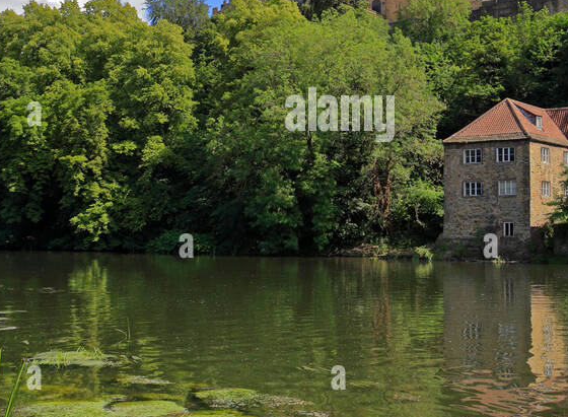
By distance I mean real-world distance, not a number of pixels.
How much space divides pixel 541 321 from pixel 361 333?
5.53 metres

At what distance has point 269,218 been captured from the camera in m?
55.6

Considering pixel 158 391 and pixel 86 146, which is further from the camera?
pixel 86 146

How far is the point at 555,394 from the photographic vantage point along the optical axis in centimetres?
1457

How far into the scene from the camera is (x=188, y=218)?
62142 millimetres

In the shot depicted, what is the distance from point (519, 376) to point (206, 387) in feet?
19.2

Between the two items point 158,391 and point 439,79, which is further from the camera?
point 439,79

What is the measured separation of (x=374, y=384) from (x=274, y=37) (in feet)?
154

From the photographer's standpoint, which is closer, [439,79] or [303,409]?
[303,409]

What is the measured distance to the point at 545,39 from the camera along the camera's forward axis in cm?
6823

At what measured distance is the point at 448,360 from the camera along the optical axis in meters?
18.1

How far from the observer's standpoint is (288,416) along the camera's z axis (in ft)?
43.1

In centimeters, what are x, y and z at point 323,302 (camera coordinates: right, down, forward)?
(134, 316, 2914)

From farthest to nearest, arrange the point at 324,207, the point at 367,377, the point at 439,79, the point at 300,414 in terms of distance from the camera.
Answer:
the point at 439,79
the point at 324,207
the point at 367,377
the point at 300,414

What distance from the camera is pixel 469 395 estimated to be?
14.6 meters

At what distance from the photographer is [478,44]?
2742 inches

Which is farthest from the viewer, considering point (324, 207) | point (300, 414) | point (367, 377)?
point (324, 207)

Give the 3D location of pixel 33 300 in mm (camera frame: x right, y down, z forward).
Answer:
(-8421, 3090, 29903)

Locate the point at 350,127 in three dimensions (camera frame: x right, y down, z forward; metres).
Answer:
(4.29, -5.23, 54.85)

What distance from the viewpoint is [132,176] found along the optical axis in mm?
65024

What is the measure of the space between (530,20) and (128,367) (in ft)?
221

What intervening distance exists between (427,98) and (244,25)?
18.9m

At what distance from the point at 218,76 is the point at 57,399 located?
176 feet
